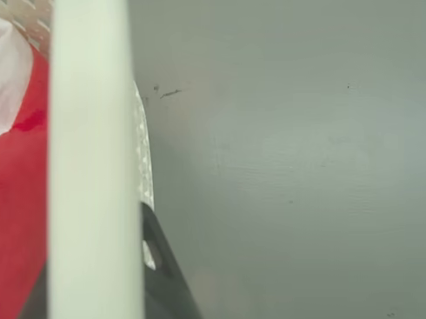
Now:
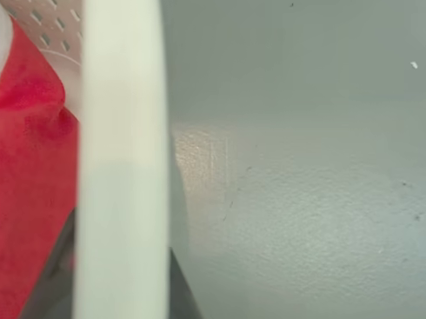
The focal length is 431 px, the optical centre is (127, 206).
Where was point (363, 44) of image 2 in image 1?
out of view
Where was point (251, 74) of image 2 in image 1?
out of view
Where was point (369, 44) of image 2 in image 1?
out of view
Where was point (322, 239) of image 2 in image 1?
out of view
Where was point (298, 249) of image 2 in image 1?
out of view
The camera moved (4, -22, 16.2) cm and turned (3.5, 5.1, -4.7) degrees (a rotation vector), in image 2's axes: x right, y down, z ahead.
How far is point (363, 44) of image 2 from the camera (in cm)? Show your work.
Same point in image 1: out of view, so can't triangulate
Depth by eye ~ 18.0 cm
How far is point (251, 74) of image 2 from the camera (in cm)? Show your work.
Same point in image 1: out of view, so can't triangulate
Depth by eye ~ 18.9 cm
